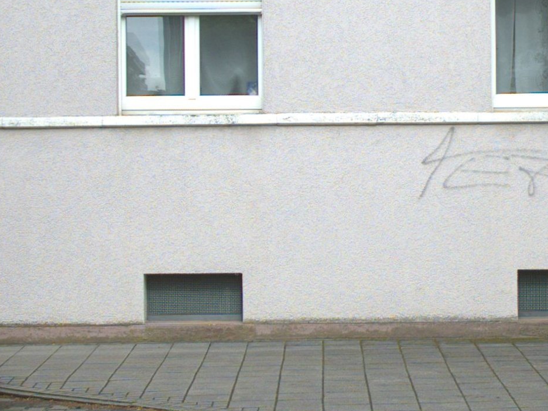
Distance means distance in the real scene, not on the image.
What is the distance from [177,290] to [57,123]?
1674mm

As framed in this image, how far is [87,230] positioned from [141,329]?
911 millimetres

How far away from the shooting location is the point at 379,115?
16229mm

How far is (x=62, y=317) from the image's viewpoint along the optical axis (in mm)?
16329

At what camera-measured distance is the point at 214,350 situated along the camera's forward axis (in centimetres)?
1579

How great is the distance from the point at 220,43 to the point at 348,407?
192 inches

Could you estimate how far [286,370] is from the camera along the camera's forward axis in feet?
47.6

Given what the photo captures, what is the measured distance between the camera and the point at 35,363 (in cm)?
1511

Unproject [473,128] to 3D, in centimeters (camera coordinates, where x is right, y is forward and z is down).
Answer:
(162, 1619, -62)

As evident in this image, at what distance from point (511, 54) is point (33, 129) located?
3957mm

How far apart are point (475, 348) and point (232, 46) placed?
3.28 meters

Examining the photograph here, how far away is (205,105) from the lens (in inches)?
647

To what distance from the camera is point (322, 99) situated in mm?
16232

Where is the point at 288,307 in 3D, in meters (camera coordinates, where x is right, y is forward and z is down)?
(0.12, 16.28, 0.82)

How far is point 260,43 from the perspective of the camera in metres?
16.5

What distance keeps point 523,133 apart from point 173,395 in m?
4.30

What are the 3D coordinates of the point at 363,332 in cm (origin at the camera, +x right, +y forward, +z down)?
(72, 1622, 102)

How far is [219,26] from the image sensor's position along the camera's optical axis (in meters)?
16.7
